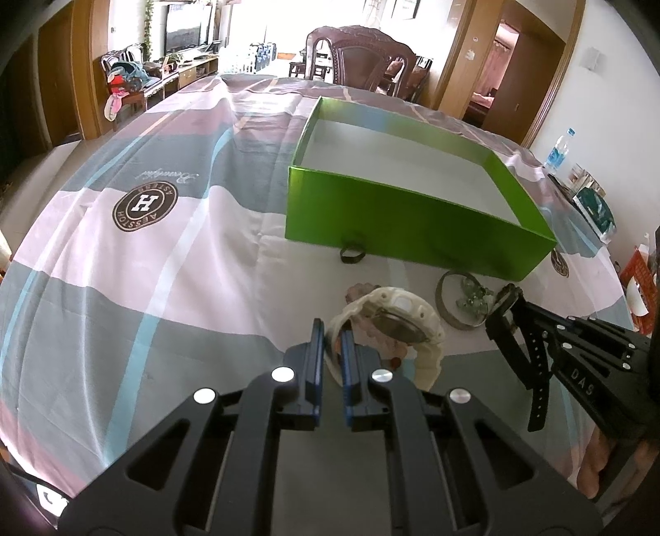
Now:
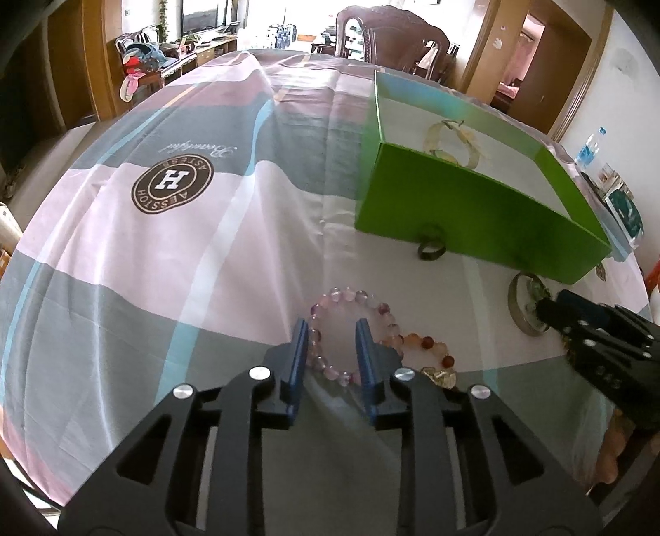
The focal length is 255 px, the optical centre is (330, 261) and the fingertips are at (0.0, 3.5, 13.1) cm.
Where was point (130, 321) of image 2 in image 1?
[109, 313]
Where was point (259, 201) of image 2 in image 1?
[209, 220]
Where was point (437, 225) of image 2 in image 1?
[359, 233]
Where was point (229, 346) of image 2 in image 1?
[181, 331]
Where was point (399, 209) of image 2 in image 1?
[317, 221]
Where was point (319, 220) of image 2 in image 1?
[257, 233]
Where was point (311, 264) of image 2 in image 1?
[246, 268]
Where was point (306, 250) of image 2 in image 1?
[244, 258]
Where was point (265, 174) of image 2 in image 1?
[216, 197]
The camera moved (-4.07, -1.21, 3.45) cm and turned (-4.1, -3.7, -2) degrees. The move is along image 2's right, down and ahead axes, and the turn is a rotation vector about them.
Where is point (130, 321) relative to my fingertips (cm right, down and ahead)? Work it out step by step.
Match in image 1: (109, 313)
Lens distortion: significant, but it mostly cancels in the depth
Without the rotation = (109, 313) rotated by (4.1, 3.7, 2) degrees = (137, 285)
Shift in y = 285 − 321 = -36 px
Pixels from centre = 285 − 261 = 24 px
Depth = (focal length × move down − pixels from centre × move ahead) / shift = (255 × (-1.21) − 24 × 3.45) / (-36) = (-308.55 − 82.8) / (-36) = -391.35 / (-36) = 10.9 cm
Right of the camera ≈ -11.4 cm
Down from the camera ≈ 3.5 cm
Offset = (right, down, depth) − fingertips = (-11.4, 3.5, 10.9) − (0.0, 3.5, 13.1) = (-11.4, 0.0, -2.2) cm
Is that point where the fingertips would close? no
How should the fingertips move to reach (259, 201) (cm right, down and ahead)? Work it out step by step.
Match in image 1: (209, 220)
Lens distortion: too large to triangulate
Depth ≈ 16.8 cm
Right of the camera ≈ -4.9 cm
Down from the camera ≈ -4.1 cm
Offset = (right, down, depth) − fingertips = (-4.9, -4.1, 16.8) − (0.0, 3.5, 13.1) = (-4.9, -7.6, 3.7) cm
Is that point where the fingertips would close? no
